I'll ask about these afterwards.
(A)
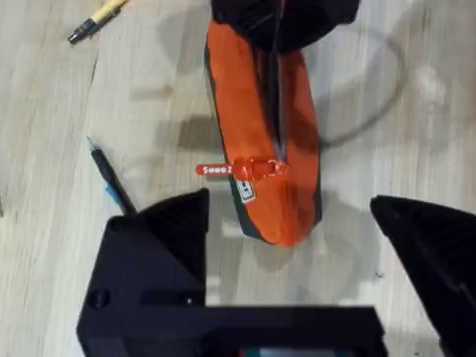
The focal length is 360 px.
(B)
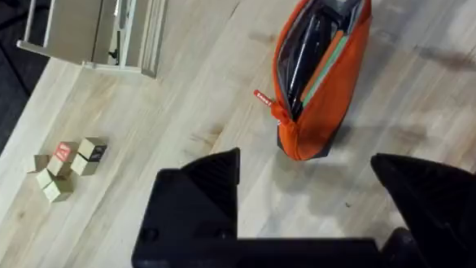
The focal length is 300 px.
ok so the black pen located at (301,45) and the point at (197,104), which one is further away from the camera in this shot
point at (197,104)
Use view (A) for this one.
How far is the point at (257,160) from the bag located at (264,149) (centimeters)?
1.1
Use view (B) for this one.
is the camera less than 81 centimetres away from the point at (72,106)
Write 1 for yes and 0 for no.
1
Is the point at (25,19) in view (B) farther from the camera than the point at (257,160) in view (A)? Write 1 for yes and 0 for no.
1
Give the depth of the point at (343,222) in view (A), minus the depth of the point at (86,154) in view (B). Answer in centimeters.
-17.7
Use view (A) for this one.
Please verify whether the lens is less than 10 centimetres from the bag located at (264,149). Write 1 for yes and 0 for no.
0
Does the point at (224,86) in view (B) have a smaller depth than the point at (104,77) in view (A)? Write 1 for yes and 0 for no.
0
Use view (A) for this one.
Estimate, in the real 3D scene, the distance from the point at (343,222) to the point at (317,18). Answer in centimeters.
19.5
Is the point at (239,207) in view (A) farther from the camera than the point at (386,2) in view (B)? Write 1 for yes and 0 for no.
0
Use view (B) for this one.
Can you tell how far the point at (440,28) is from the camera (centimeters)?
40.4
